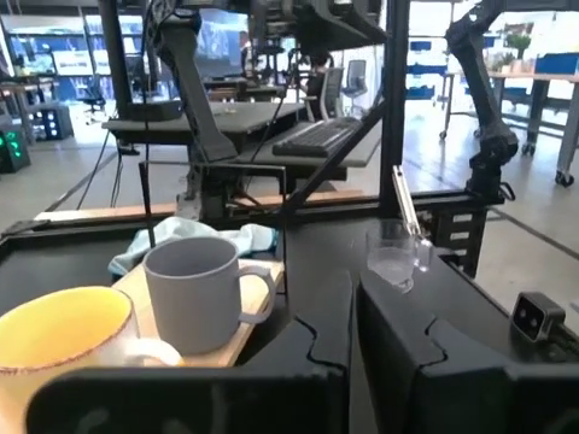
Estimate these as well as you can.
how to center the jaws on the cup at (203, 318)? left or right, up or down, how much left: 11.3 cm; down: 14.6 cm
